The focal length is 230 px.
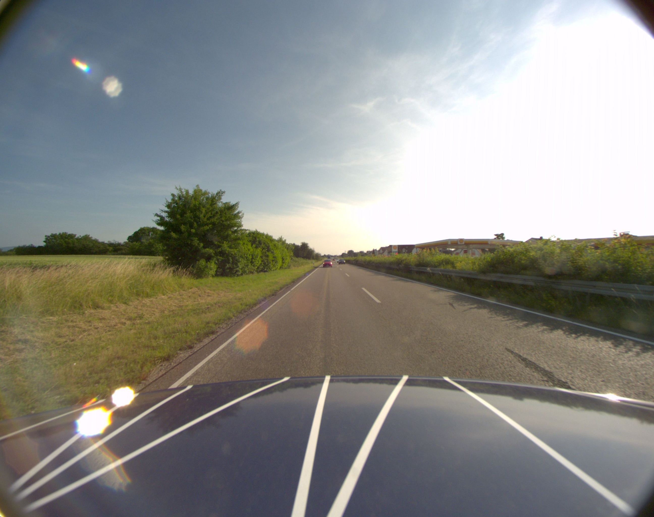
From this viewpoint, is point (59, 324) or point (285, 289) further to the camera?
point (285, 289)

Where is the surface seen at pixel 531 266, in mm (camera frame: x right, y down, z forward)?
(7021, 190, 7922)

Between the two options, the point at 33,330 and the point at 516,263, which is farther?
the point at 516,263

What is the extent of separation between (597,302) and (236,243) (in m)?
19.6

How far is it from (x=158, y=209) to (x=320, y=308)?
53.8 ft

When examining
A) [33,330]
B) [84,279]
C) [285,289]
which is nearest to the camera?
[33,330]

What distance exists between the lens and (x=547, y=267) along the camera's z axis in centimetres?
679

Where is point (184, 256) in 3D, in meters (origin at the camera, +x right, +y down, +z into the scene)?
(-10.89, -0.35, 17.41)

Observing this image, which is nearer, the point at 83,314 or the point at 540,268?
the point at 83,314

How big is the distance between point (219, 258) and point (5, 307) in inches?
470

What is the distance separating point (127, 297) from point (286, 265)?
93.1ft

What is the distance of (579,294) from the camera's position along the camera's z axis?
5961mm

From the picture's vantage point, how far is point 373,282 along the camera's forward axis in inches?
613

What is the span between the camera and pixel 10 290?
236 inches

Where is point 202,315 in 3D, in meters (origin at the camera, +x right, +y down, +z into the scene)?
(-3.93, 1.72, 7.19)

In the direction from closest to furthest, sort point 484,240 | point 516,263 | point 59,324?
point 59,324
point 516,263
point 484,240

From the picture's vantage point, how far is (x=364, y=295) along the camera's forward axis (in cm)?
1023

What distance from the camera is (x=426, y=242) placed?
58.0 m

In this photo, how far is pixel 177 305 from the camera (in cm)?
910

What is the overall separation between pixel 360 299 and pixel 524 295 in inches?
218

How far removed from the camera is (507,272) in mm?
8830

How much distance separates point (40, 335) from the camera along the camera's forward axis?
5.26 m

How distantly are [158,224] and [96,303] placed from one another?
11593mm
